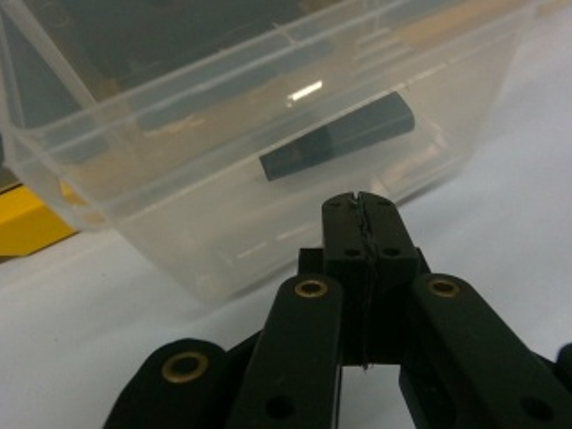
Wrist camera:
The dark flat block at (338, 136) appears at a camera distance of 5.8 inches.
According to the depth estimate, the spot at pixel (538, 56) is 7.8 inches from the camera.
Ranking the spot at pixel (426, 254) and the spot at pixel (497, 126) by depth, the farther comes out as the spot at pixel (497, 126).
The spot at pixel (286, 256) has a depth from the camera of 6.2 inches.
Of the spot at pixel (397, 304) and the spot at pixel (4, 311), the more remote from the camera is the spot at pixel (4, 311).
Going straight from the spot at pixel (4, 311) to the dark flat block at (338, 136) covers 6.0 inches.
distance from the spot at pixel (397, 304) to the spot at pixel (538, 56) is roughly 7.7 inches
